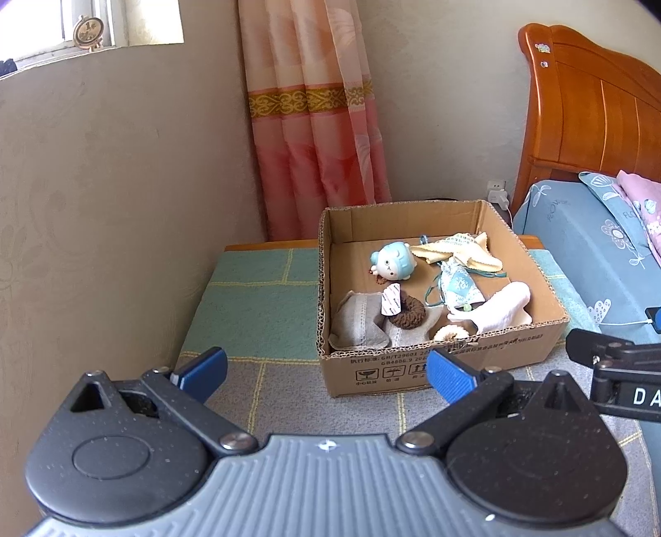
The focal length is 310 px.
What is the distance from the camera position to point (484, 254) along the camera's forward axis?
378 millimetres

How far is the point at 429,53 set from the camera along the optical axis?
0.80 m

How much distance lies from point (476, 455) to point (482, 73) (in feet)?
3.98

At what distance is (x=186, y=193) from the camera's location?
1.295 feet

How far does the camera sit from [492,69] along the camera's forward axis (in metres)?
0.80

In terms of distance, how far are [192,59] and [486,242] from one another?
543 mm

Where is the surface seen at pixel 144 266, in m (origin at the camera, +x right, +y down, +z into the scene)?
(-0.206, -0.013, 0.303)

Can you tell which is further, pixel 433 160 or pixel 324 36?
pixel 433 160

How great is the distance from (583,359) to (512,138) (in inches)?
47.47

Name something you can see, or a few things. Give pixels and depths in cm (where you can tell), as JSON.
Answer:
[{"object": "blue patterned pouch", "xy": [459, 284], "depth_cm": 33.1}, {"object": "white sock", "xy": [495, 308], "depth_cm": 27.5}, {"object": "cream scrunchie", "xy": [450, 332]}, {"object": "brown scrunchie", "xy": [408, 311], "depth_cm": 30.6}, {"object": "yellow cloth", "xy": [459, 247], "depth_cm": 38.3}, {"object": "blue round plush", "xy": [393, 261], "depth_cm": 35.5}]

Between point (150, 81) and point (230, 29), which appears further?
point (230, 29)

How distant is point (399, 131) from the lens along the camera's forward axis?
100.2 centimetres

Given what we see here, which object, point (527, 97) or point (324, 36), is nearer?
point (324, 36)

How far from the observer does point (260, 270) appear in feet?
1.45

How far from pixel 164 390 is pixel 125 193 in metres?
0.28

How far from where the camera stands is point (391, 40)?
0.79m

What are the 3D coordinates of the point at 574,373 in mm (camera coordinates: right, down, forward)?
(282, 109, 255)

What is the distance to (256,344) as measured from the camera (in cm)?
34.4
